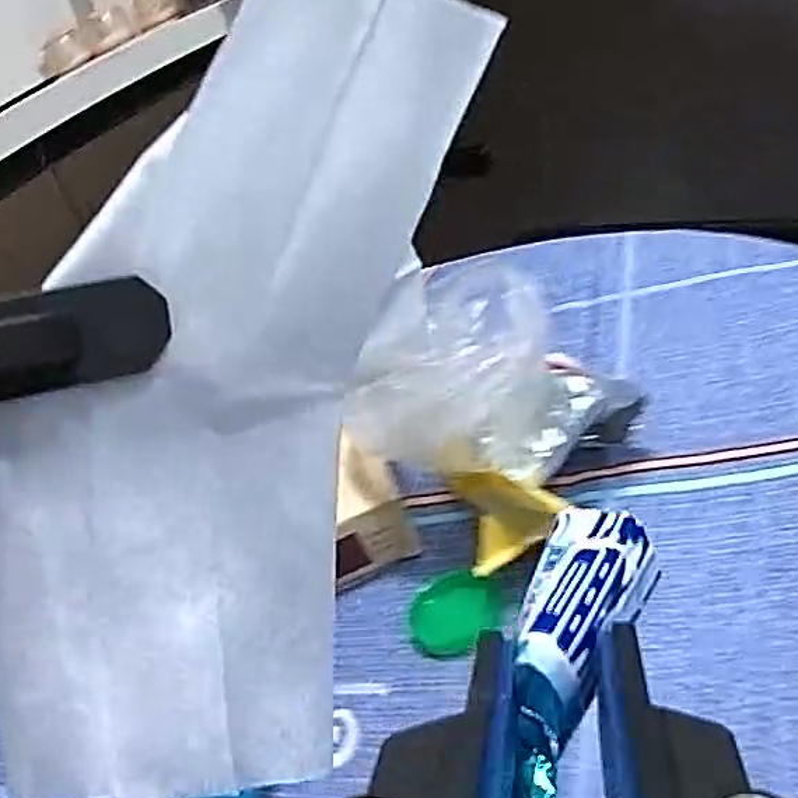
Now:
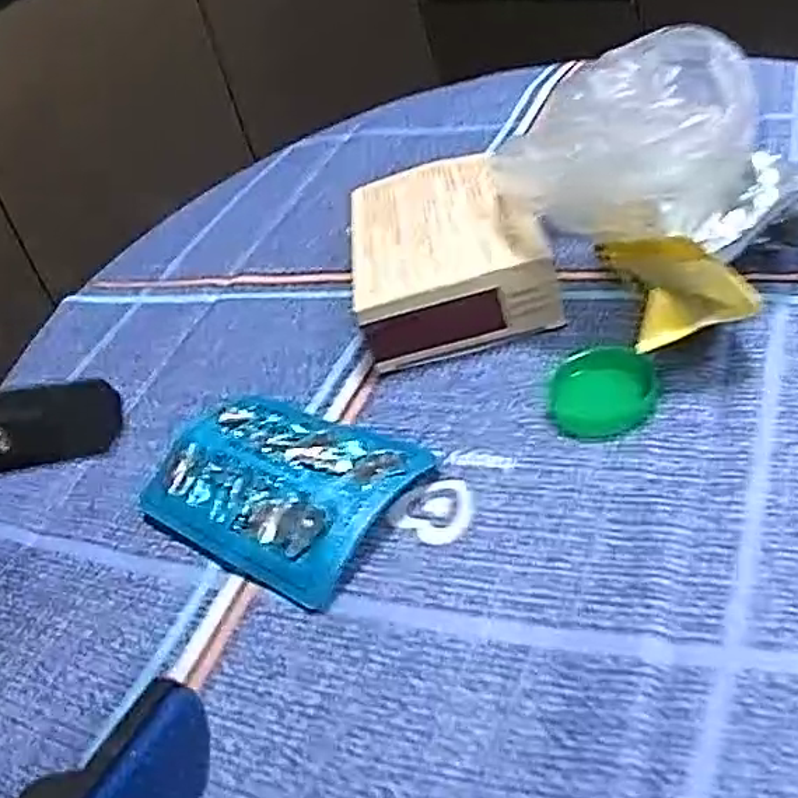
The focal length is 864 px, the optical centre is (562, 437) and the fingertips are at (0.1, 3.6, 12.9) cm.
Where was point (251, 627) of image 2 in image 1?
out of view
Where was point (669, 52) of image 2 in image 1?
[471, 287]
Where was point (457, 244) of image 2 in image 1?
[321, 493]
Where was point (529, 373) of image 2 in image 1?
[395, 602]
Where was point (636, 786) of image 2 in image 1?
out of view
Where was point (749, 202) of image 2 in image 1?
[558, 419]
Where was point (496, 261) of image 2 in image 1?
[351, 508]
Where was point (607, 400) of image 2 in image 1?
[458, 620]
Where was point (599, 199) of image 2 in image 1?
[427, 444]
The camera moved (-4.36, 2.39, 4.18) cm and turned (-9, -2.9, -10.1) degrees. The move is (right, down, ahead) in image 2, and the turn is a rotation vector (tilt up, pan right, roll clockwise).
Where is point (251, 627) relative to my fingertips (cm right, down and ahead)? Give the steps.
In image 1: out of view, so can't triangulate
Depth by eye ≈ 24.4 cm
Right of the camera ≈ -9.4 cm
Down from the camera ≈ 5.8 cm
Offset = (right, down, depth) − fingertips = (-9.4, 5.8, 24.4) − (0.1, 3.6, 12.9) = (-9.5, 2.2, 11.5) cm
Between the fingers? no
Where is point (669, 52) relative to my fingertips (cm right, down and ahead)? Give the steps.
In image 1: (471, 287)
Lens distortion: too large to triangulate
Depth by eye ≈ 28.6 cm
Right of the camera ≈ 3.9 cm
Down from the camera ≈ -13.8 cm
Offset = (right, down, depth) − fingertips = (3.9, -13.8, 28.6) − (0.1, 3.6, 12.9) = (3.8, -17.4, 15.7) cm
Between the fingers? no
